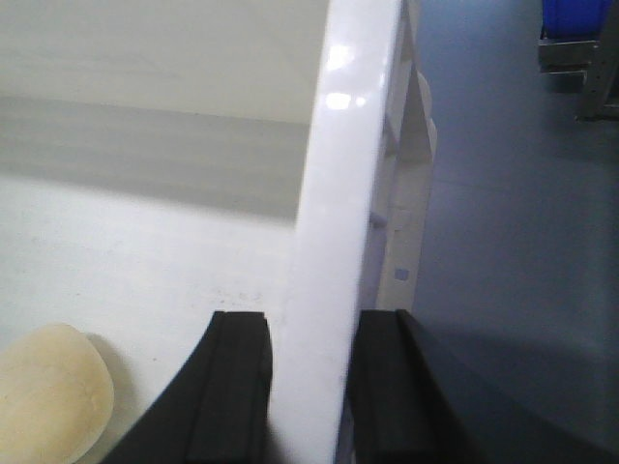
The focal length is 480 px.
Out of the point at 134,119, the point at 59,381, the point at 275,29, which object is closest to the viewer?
the point at 275,29

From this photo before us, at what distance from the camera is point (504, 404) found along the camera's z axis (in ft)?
0.240

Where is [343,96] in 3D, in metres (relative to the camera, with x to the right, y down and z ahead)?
(0.008, -0.026, 0.105)

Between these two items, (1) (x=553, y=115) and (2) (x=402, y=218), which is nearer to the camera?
(2) (x=402, y=218)

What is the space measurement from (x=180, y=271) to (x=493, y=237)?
112.8 centimetres

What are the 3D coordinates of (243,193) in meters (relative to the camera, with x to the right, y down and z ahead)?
(-0.047, -0.016, 0.346)

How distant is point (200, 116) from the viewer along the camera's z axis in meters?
0.373

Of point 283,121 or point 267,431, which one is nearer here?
point 267,431

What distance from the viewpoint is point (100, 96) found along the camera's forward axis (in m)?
0.383

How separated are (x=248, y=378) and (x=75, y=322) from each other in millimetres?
320

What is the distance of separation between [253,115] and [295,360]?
28.1 cm

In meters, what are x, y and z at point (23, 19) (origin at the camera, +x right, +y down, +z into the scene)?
(-0.161, -0.111, 0.272)

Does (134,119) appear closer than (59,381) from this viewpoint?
No

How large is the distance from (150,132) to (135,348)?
16.4 cm

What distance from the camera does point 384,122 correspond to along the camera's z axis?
0.106 metres

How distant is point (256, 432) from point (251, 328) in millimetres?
28

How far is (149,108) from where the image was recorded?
1.263 feet

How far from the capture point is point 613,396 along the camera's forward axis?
1.064 metres

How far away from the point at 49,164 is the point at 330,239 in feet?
1.226

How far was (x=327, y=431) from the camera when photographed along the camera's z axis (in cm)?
9.0

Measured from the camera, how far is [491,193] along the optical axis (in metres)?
1.362

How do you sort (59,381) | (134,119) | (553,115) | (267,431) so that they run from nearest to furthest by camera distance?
(267,431)
(59,381)
(134,119)
(553,115)

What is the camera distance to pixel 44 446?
27.5cm
